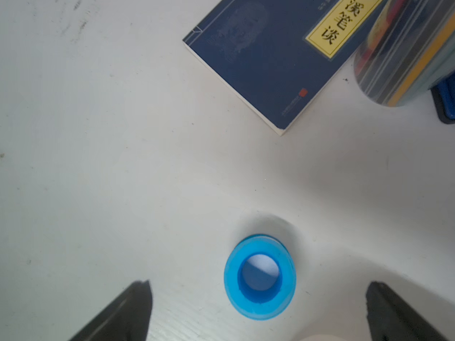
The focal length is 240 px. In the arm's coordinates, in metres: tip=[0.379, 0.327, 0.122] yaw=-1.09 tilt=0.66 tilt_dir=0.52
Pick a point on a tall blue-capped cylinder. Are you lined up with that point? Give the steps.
Tall blue-capped cylinder: at (448, 17)
Spot straight below the gripper: (258, 254)
Gap right in the image ≈ 0.101 m
Gap up in the image ≈ 0.125 m
Image right, in the arm's axes = (cos(yaw), sin(yaw)) = (cos(-1.09), sin(-1.09)) = (0.462, -0.887)
Image up, in the arm's axes = (-sin(yaw), cos(yaw)) = (0.887, 0.462)
Move = gap right × image right + gap up × image up = 0.101 × (0.462, -0.887) + 0.125 × (0.887, 0.462) = (0.158, -0.032) m
Goal = tip + move = (0.379, 0.327) + (0.158, -0.032) = (0.537, 0.295) m
Length of the move = √(0.158² + (-0.032)²) = 0.161 m
Lined up (within 0.02 m)? 0.161 ≥ 0.02, so no
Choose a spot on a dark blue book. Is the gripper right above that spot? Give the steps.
Dark blue book: at (279, 51)
Spot straight below the gripper: (258, 254)
Gap right in the image ≈ 0.019 m
Gap up in the image ≈ 0.166 m
Image right, in the arm's axes = (cos(yaw), sin(yaw)) = (cos(-1.09), sin(-1.09)) = (0.462, -0.887)
Image up, in the arm's axes = (-sin(yaw), cos(yaw)) = (0.887, 0.462)
Move = gap right × image right + gap up × image up = 0.019 × (0.462, -0.887) + 0.166 × (0.887, 0.462) = (0.156, 0.060) m
Goal = tip + move = (0.379, 0.327) + (0.156, 0.060) = (0.535, 0.387) m
Length of the move = √(0.156² + 0.060²) = 0.167 m
Lined up (within 0.02 m)? 0.167 ≥ 0.02, so no
